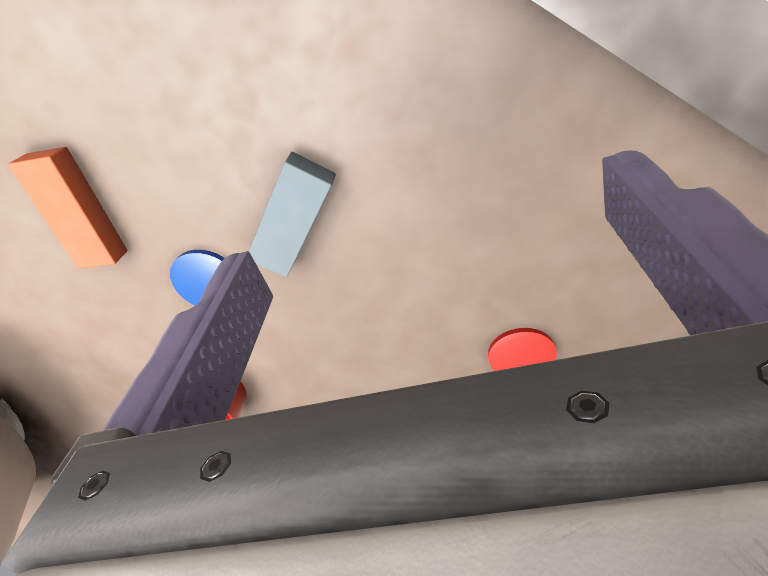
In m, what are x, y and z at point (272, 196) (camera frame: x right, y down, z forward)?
(-0.112, -0.092, 0.479)

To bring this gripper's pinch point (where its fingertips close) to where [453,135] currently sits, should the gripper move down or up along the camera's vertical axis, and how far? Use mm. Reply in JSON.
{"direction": "up", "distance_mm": 130}

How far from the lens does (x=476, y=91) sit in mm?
434

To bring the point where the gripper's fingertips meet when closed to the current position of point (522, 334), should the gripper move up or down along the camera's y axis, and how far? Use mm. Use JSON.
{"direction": "down", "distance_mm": 75}

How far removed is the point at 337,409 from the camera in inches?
2.71

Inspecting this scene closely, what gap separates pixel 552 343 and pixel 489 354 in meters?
0.079

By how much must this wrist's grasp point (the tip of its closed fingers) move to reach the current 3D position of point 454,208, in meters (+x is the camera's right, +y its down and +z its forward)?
(0.064, -0.067, 0.354)

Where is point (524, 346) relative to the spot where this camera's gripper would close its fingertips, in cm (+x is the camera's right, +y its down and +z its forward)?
(16.7, 9.1, 45.1)

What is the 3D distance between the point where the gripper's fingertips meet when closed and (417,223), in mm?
373

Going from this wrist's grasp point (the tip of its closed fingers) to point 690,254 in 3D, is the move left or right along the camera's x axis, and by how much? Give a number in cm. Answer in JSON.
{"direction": "right", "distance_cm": 4.8}

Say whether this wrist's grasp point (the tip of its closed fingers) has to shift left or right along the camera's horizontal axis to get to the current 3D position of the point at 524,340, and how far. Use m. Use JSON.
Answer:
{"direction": "right", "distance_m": 0.165}

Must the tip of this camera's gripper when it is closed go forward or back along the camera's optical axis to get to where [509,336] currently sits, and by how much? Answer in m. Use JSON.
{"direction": "forward", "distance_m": 0.445}

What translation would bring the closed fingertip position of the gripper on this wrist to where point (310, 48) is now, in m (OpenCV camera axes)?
(-0.077, -0.196, 0.271)

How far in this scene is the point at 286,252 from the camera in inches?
20.41

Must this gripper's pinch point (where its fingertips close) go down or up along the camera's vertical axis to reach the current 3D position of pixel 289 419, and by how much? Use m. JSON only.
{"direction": "down", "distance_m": 0.037}

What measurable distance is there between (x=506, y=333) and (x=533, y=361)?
2.25 inches

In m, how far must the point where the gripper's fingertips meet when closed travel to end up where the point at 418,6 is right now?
0.329

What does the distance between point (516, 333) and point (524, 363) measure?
53 millimetres

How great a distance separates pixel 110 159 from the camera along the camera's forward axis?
500 mm

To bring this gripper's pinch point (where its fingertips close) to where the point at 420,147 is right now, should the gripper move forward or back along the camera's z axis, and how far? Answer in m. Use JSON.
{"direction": "forward", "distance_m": 0.317}
